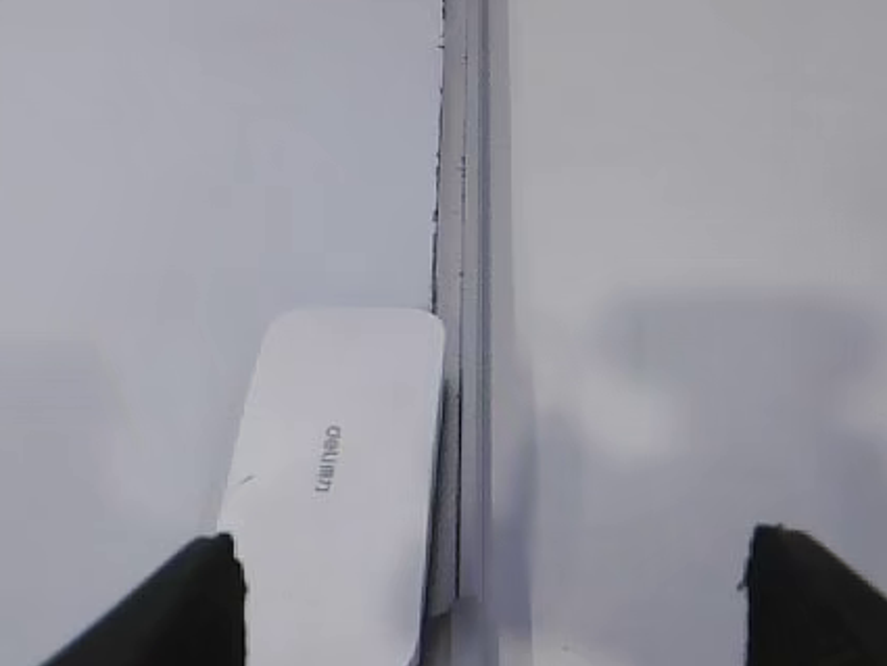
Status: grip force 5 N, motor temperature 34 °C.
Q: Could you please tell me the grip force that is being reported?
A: 5 N
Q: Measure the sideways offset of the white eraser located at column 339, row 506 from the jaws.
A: left by 4.2 cm
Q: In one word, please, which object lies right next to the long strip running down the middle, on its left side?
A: Eraser
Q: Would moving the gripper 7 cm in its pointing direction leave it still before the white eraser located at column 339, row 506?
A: yes
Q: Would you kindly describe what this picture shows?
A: A white eraser with rounded corners and grey lettering lies on a pale surface beside a grey strip, with two dark gripper fingers at the bottom.
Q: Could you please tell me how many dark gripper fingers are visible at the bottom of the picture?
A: There are two dark gripper fingers visible.
